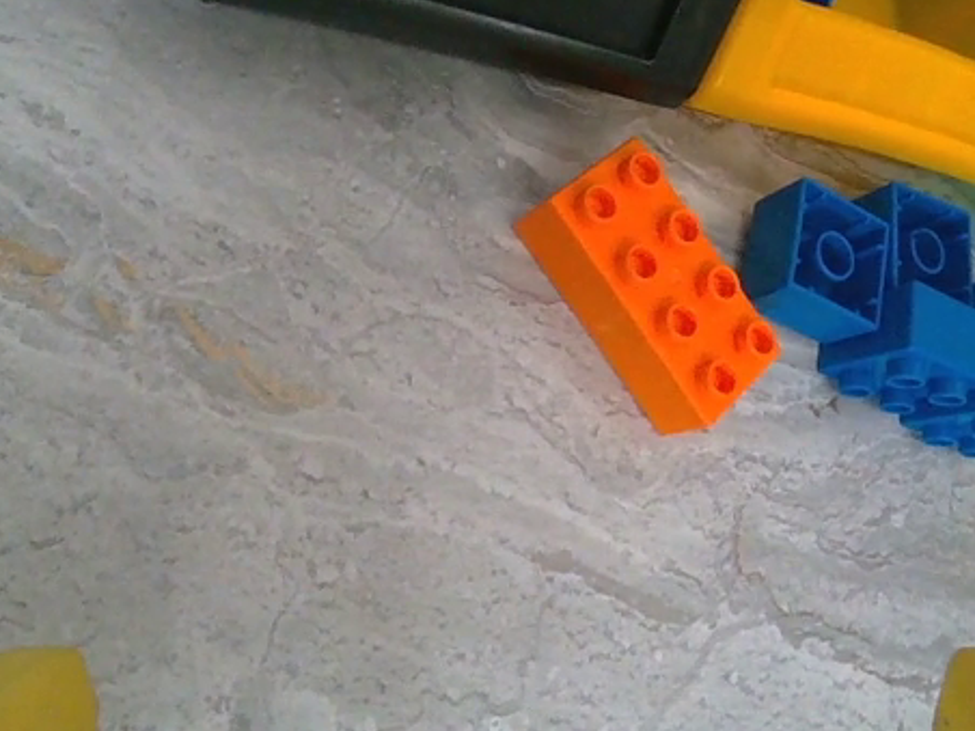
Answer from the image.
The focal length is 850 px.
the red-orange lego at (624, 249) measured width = 1.4 inches
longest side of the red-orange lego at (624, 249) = 2.4 inches
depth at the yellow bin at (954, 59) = 8.4 inches
